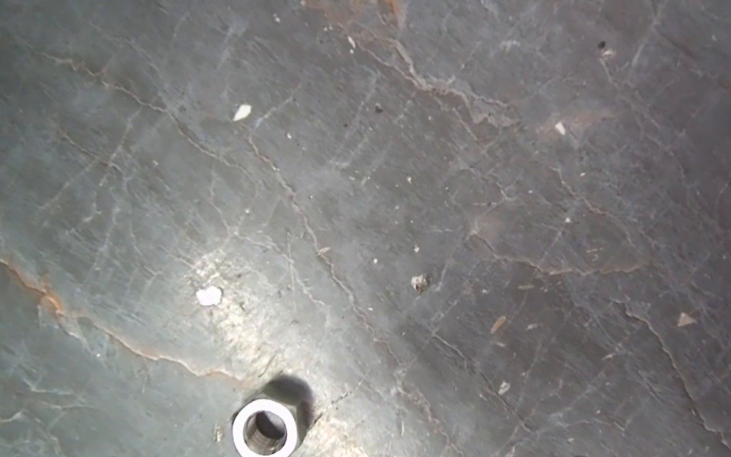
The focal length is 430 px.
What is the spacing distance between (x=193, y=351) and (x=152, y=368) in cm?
1.6

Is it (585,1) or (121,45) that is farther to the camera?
(121,45)

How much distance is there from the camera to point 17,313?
0.167 meters

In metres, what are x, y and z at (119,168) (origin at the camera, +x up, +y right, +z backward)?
(0.018, -0.081, -0.160)

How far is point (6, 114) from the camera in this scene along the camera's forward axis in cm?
16.5

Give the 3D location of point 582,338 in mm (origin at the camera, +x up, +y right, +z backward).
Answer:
(-36, 77, -141)

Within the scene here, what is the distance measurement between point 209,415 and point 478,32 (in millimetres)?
155

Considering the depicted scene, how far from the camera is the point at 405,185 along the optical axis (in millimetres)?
147

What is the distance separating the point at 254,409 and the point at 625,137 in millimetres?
151

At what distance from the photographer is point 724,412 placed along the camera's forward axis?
0.441 feet

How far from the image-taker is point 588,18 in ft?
0.450

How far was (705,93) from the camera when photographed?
0.434ft

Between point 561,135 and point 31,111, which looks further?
point 31,111

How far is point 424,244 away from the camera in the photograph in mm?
147

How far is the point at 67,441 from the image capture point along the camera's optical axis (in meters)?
0.166

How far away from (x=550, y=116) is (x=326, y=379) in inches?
4.54

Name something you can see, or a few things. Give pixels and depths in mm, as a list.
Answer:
- silver nut [264,431]: 155 mm
